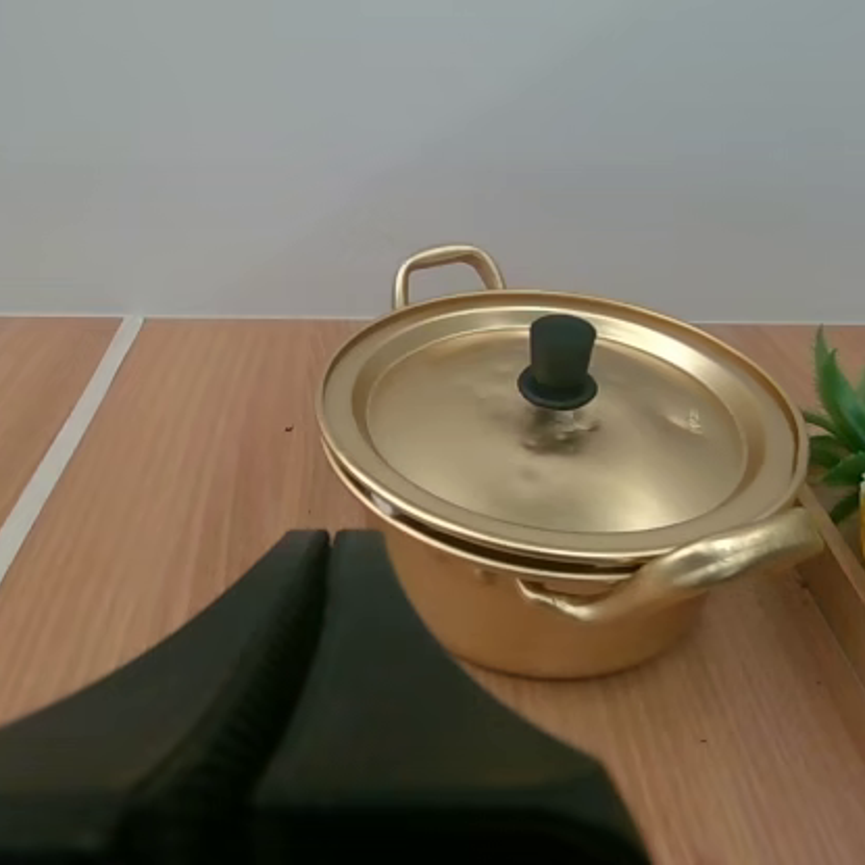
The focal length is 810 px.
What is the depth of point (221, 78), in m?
0.42
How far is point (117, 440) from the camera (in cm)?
38.6
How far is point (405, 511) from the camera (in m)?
0.24
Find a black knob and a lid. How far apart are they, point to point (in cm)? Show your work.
Black knob: at (557, 384), depth ≈ 27.9 cm
Lid: at (580, 428), depth ≈ 27.2 cm
Offset across the image ≈ 1.6 cm
Depth offset = 27.9 − 27.2 = 0.7 cm
Straight-line distance = √(offset across the image² + depth offset²) = √(1.6² + 0.7²) = 1.7 cm
